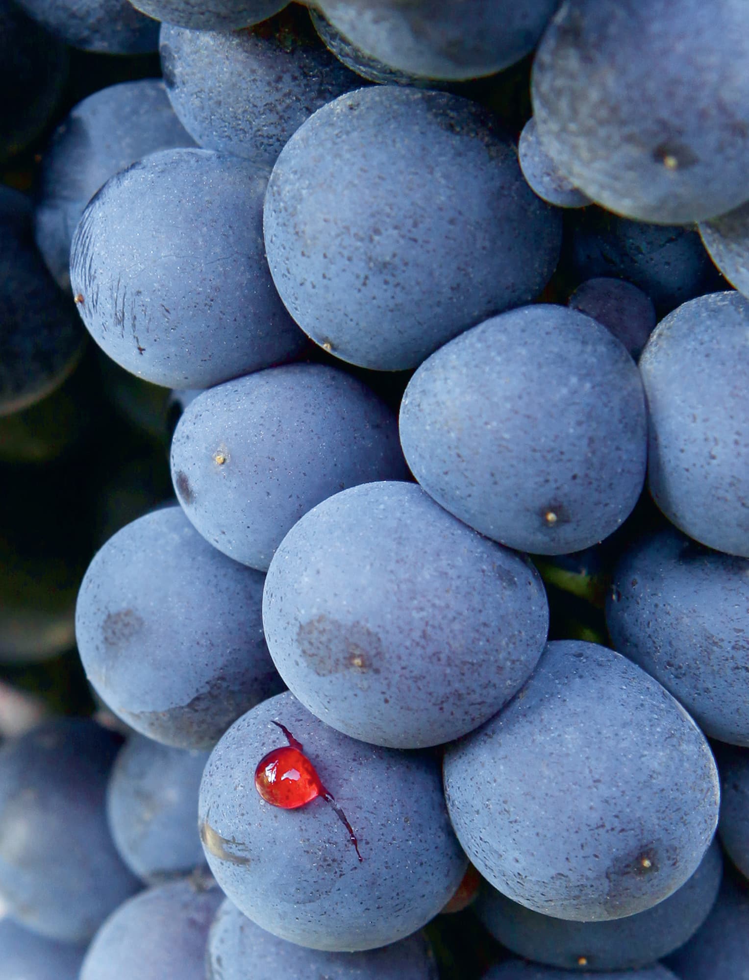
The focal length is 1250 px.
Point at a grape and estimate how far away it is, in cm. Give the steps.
Pixel: (402, 223)
Opposite edges: (266, 238), (552, 208)
Apparent size = sqrt((552 - 266)^2 + (238 - 208)^2) = 288 px
True size ≈ 1.5 cm
Depth = focal length * true size / apparent size = 1250 * 1.5 / 288 = 6.5 cm
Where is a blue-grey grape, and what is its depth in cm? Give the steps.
Pixel: (400, 617)
Opposite edges: (270, 562), (529, 672)
Apparent size = sqrt((529 - 270)^2 + (672 - 562)^2) = 281 px
True size ≈ 1.5 cm
Depth = focal length * true size / apparent size = 1250 * 1.5 / 281 = 6.7 cm
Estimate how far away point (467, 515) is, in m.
0.07
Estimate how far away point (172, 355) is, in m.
0.07
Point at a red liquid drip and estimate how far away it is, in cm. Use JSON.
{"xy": [294, 781], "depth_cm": 6.7}
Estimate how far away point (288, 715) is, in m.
0.07
